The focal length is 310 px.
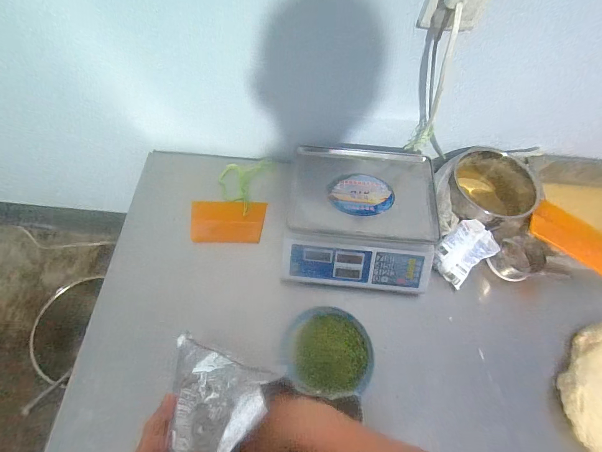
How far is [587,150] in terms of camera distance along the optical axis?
99.4 centimetres

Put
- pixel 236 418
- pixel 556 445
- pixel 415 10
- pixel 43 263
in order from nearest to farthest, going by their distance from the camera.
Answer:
pixel 236 418
pixel 415 10
pixel 556 445
pixel 43 263

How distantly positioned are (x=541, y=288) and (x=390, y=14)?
2.294 feet

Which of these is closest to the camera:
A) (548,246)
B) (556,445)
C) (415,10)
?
(415,10)

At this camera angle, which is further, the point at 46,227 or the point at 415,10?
the point at 46,227

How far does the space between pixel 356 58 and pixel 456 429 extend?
0.787 m

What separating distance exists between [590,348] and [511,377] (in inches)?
7.23

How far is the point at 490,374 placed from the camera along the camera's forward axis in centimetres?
66.9

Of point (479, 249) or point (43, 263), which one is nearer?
point (479, 249)

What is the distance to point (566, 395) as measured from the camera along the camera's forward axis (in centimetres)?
63.5

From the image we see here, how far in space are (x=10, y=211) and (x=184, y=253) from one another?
144.8 centimetres

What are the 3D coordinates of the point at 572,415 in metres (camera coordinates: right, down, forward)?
(0.550, 0.384, 0.622)

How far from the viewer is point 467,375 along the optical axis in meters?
0.671

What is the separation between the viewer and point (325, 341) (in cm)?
65.5

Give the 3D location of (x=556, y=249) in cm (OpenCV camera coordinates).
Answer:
(59.2, 5.4, 71.2)

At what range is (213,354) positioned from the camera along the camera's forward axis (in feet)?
1.587

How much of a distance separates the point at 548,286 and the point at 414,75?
585 millimetres

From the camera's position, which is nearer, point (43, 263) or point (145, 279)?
point (145, 279)

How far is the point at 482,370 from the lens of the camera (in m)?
0.673

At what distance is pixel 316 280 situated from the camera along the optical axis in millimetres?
708

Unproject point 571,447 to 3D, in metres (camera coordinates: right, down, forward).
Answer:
(0.539, 0.443, 0.613)

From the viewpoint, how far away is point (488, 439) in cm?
63.2

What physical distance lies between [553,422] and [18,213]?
2255mm
